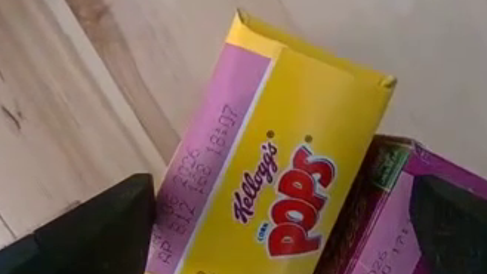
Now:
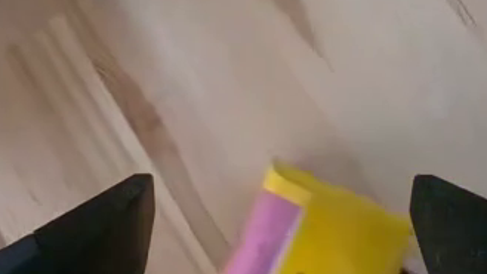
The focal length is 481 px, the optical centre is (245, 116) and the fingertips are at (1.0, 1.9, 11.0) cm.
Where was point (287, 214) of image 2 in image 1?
[255, 66]
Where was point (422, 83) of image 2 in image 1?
out of view
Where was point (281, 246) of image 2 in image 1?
[249, 102]
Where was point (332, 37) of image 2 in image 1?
out of view
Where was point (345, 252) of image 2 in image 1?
[318, 113]
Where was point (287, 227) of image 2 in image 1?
[255, 81]
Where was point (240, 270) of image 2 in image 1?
[203, 131]
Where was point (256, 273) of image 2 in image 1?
[222, 134]
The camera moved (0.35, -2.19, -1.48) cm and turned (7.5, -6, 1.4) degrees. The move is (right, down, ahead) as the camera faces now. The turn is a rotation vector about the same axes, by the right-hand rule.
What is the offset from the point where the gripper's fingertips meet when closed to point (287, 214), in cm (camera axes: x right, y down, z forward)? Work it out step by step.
In image 1: (255, 66)
Lens distortion: small
Without the rotation = (255, 66) rotated by (-7.5, 6, -1.4) degrees = (305, 128)
Disparity in y = 128 - 214 = -86 px
Pixels from centre = 128 - 116 = 12 px
Depth = (focal length × move down - pixels from centre × move ahead) / disparity = (481 × (-2.19) - 12 × (-1.48)) / (-86) = (-1053.39 - (-17.76)) / (-86) = -1035.63 / (-86) = 12.0 cm
Right of the camera = (x - centre x) × depth / focal length = (287 - 245) × 12.0 / 481 = 1.0 cm
Down from the camera = (y - centre y) × depth / focal length = (214 - 116) × 12.0 / 481 = 2.4 cm
From the fingertips = (right, down, depth) - fingertips = (1.0, 2.4, 12.0) - (1.0, 1.9, 11.0) = (0.0, 0.5, 1.0) cm
If I closed now, would that point be between the fingertips? maybe
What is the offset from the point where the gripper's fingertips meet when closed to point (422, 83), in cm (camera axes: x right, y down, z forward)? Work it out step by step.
In image 1: out of view, so can't triangulate
Depth ≈ 24.9 cm
Right of the camera = (x - centre x) × depth / focal length = (422 - 245) × 24.9 / 481 = 9.2 cm
Down from the camera = (y - centre y) × depth / focal length = (83 - 116) × 24.9 / 481 = -1.7 cm
From the fingertips = (right, down, depth) - fingertips = (9.2, -1.7, 24.9) - (1.0, 1.9, 11.0) = (8.2, -3.6, 13.9) cm
If I closed now, would that point be between the fingertips? no
